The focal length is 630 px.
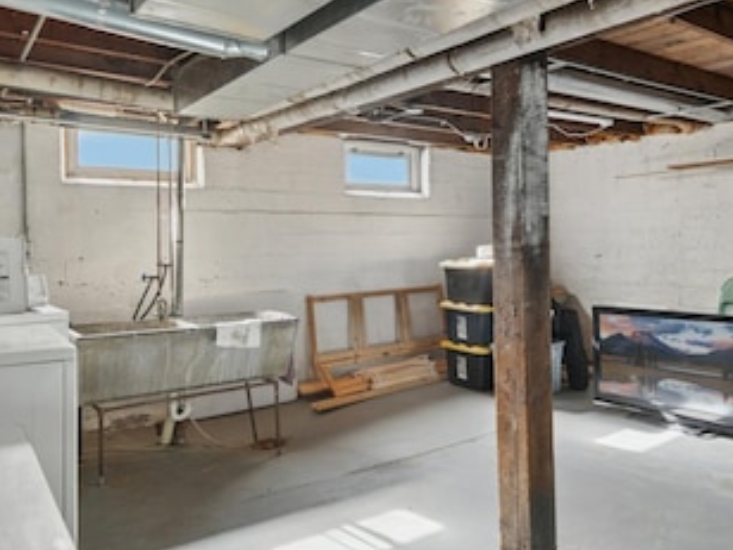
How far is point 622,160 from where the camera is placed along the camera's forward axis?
5.68 metres

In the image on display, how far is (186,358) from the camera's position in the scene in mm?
4177

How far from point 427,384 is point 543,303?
11.5ft

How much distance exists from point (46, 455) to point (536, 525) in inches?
72.8

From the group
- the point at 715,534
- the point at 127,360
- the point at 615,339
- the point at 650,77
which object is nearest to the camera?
the point at 715,534

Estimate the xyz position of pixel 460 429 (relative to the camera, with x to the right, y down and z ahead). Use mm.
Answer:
(709, 1112, 4573)

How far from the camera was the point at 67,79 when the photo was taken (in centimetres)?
362

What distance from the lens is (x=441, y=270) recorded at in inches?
256

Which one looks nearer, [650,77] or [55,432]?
[55,432]

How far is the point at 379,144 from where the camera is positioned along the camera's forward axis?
20.2 ft

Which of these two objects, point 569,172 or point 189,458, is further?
point 569,172

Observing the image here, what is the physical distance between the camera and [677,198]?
5.25m

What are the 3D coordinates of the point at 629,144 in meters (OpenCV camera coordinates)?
(2.47, -1.22, 5.61)

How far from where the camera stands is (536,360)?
2.60m

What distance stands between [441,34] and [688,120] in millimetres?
3251

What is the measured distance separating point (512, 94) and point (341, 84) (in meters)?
0.96

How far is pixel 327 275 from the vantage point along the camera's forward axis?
5853 mm

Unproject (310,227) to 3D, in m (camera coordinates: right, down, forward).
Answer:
(-0.46, -0.44, 5.72)

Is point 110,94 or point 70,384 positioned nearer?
point 70,384

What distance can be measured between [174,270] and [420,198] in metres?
2.58

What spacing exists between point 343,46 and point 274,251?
10.4 feet

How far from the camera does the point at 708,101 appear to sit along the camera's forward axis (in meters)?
4.02

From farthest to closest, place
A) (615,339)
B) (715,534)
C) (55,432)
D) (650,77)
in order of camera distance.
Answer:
1. (615,339)
2. (650,77)
3. (715,534)
4. (55,432)
